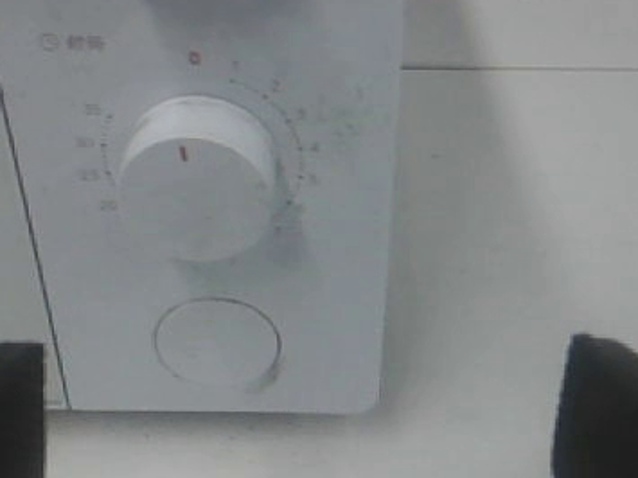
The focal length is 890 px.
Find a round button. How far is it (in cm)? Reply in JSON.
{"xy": [220, 344], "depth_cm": 25.5}
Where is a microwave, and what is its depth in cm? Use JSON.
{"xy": [63, 26], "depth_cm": 20.2}
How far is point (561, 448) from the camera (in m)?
0.120
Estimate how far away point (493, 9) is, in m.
0.549
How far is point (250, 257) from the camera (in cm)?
23.7
